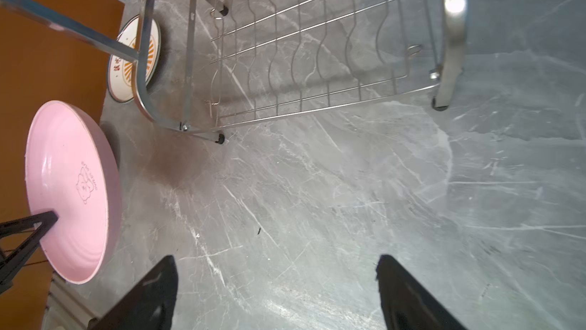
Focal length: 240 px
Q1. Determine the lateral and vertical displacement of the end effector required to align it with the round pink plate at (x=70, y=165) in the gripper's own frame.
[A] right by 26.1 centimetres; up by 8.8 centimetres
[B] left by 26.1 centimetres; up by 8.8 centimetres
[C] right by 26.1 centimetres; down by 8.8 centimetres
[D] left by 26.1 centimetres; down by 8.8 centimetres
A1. [D] left by 26.1 centimetres; down by 8.8 centimetres

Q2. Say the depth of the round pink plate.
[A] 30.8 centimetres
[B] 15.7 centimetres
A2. [A] 30.8 centimetres

